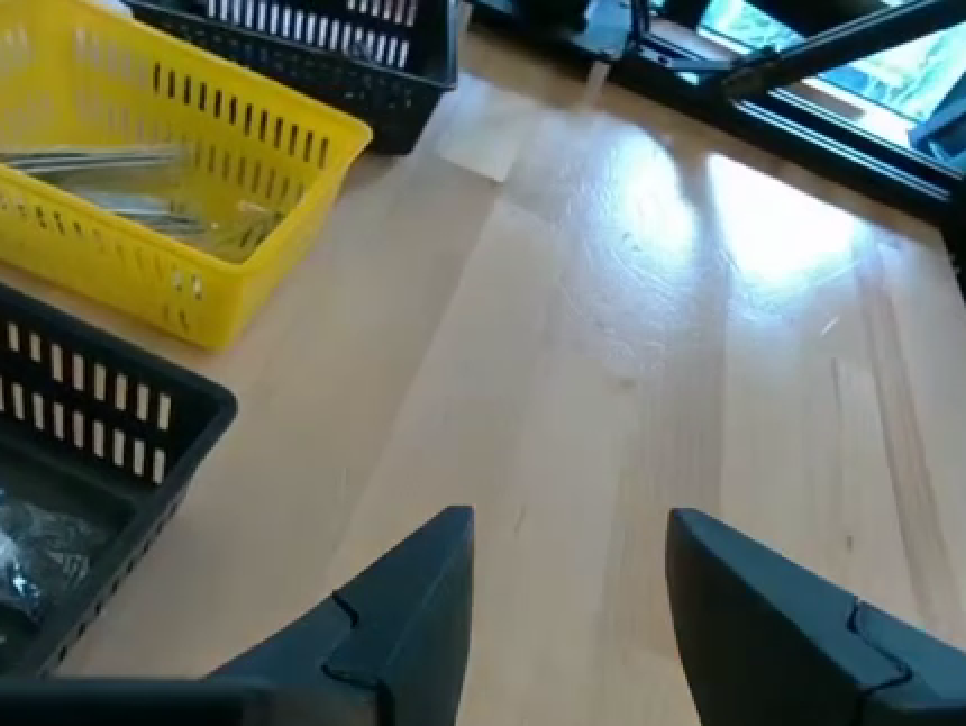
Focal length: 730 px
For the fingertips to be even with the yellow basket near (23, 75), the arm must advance 22.9 cm.
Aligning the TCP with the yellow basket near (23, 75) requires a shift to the left.
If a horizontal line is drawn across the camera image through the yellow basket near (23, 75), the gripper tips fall below it.
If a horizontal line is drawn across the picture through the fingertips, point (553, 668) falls below it.
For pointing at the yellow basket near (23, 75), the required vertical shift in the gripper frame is up.
